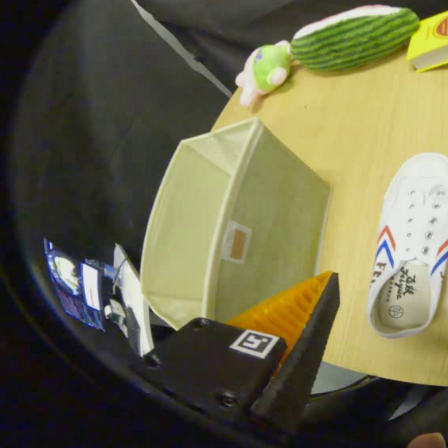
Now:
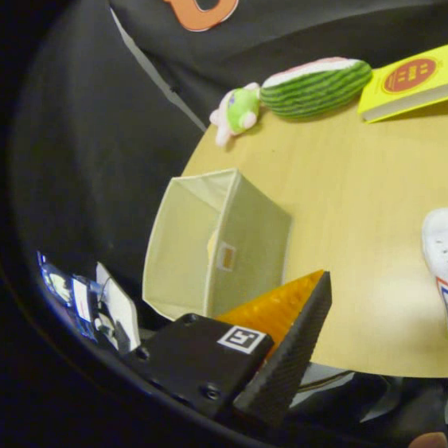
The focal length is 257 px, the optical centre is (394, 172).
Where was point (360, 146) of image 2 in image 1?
[412, 97]
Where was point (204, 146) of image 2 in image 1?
[229, 109]
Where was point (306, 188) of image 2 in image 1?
[346, 146]
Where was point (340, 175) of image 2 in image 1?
[389, 129]
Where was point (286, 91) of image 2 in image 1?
[320, 39]
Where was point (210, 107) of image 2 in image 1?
[236, 70]
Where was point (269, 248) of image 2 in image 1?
[295, 219]
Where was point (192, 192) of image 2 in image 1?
[203, 155]
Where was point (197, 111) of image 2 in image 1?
[223, 77]
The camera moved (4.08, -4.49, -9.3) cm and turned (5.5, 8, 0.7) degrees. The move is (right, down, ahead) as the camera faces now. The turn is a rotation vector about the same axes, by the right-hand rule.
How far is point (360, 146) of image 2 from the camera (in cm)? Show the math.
Match in image 1: (412, 97)
Lens distortion: too large to triangulate
Depth ≈ 53.6 cm
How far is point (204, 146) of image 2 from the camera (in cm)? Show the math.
Match in image 1: (229, 109)
Lens distortion: too large to triangulate
Depth ≈ 67.7 cm
